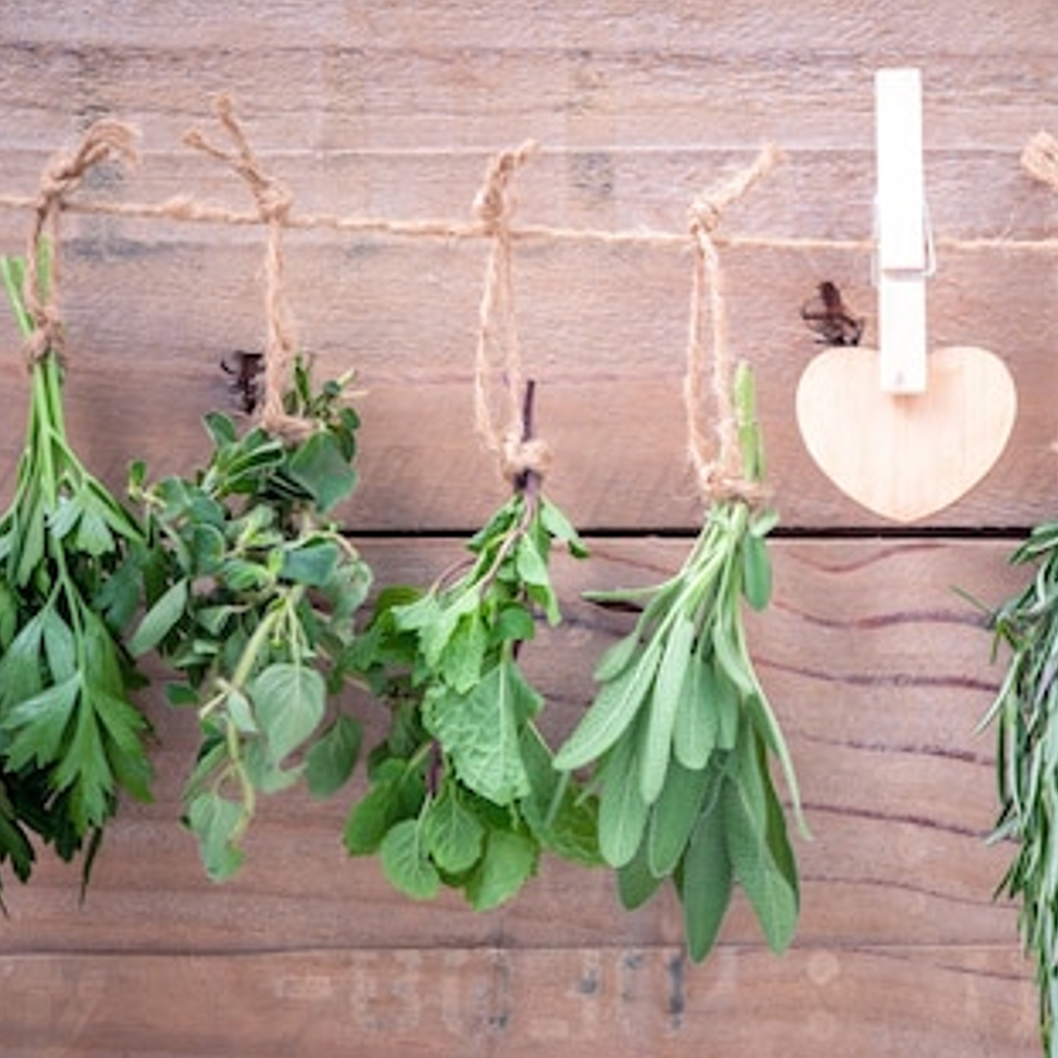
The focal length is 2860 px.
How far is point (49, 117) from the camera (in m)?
0.69
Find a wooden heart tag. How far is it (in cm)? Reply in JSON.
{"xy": [906, 426], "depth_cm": 64.2}
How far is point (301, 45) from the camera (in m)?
0.69
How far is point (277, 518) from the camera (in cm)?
65.7
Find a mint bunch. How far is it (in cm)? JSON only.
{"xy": [471, 722], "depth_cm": 62.4}
